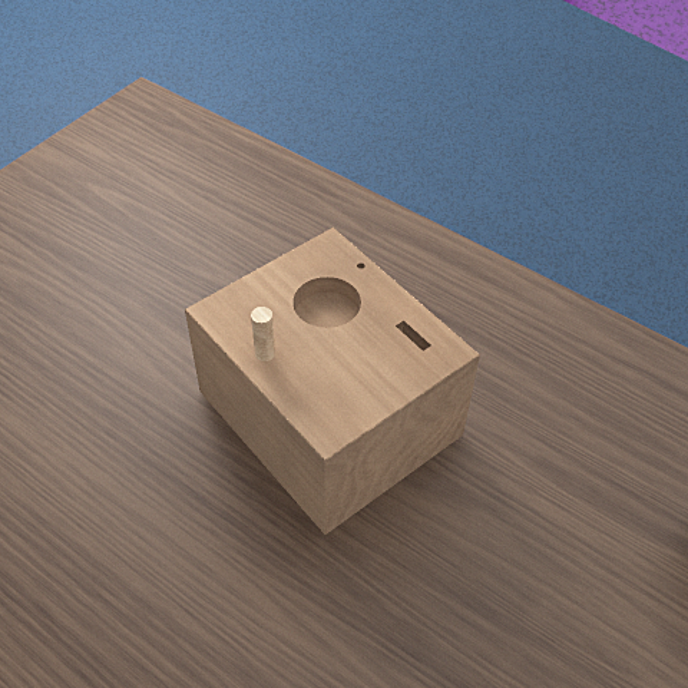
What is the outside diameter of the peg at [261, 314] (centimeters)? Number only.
1
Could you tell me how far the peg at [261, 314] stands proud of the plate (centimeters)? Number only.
3
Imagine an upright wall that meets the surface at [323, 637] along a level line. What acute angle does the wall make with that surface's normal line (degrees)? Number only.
0
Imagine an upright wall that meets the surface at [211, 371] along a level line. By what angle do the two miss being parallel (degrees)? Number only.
0
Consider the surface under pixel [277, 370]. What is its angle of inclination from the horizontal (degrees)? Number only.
0
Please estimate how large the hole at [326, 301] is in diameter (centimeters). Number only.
4
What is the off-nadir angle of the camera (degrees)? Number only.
39
